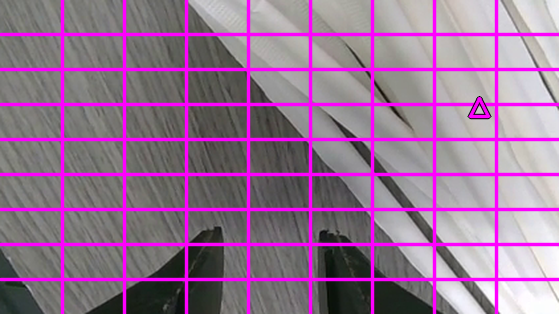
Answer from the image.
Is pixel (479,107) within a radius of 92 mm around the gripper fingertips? yes
